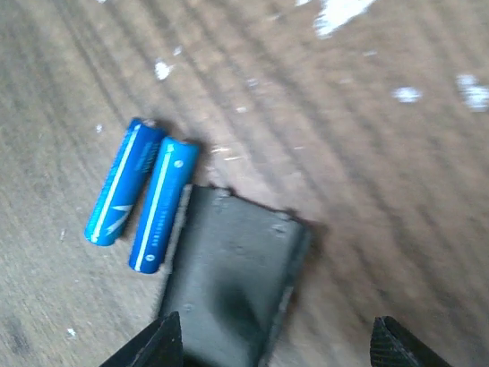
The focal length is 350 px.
The blue battery near (124, 183) has a depth from the camera of 4.2 inches.
Judging from the image, the blue battery near (124, 183) is about 1.7 inches long.
